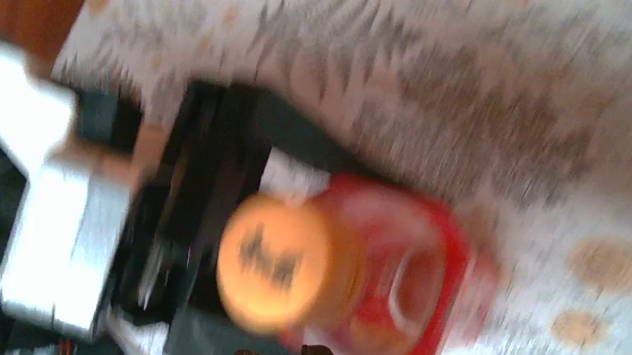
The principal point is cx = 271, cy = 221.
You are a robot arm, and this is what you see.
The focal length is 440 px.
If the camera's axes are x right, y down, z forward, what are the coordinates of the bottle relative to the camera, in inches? 1.3, 0.6, 4.6
